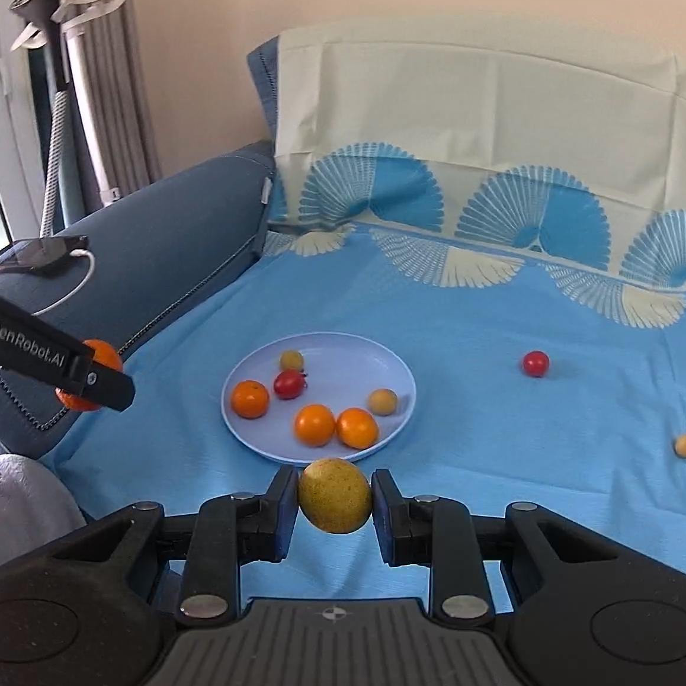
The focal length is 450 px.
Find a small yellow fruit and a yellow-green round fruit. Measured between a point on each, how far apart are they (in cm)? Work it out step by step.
Small yellow fruit: at (381, 403), depth ≈ 43.4 cm
Yellow-green round fruit: at (335, 502), depth ≈ 12.3 cm
Gap across the image ≈ 4.5 cm
Depth gap = 43.4 - 12.3 = 31.1 cm
Straight-line distance = √(gap across the image² + depth gap²) = √(4.5² + 31.1²) = 31.4 cm
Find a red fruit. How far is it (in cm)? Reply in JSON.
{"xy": [289, 384], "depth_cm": 45.4}
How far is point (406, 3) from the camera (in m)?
0.61
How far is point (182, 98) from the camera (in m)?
0.93
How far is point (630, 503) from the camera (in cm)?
32.5
